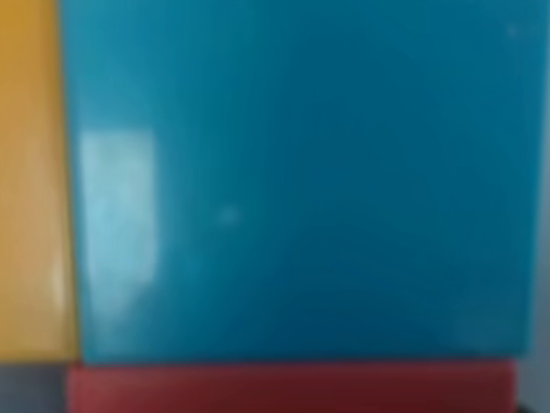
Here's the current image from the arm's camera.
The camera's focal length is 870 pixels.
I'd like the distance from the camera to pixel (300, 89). 8.4 centimetres
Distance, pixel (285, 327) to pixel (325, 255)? 0.8 centimetres
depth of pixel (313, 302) 8.6 centimetres
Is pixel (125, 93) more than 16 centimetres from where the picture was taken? no
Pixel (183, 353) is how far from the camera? 8.7 centimetres
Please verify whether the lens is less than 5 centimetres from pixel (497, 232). no
